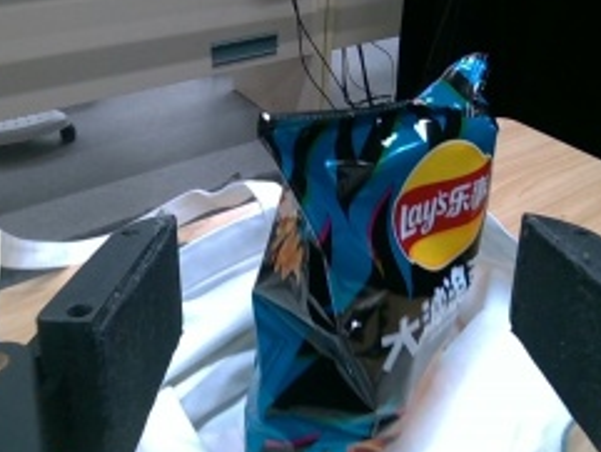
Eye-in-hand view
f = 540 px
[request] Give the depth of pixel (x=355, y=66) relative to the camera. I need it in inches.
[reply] Approximately 73.8 inches
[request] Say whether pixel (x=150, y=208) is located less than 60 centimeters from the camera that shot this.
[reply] No
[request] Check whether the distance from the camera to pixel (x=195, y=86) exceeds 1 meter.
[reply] Yes
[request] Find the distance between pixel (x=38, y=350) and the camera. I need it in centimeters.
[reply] Approximately 6.9 centimeters
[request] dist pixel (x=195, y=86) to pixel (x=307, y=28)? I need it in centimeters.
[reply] Approximately 74.8 centimeters
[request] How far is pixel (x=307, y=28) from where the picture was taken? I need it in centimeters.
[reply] Approximately 164.9 centimeters
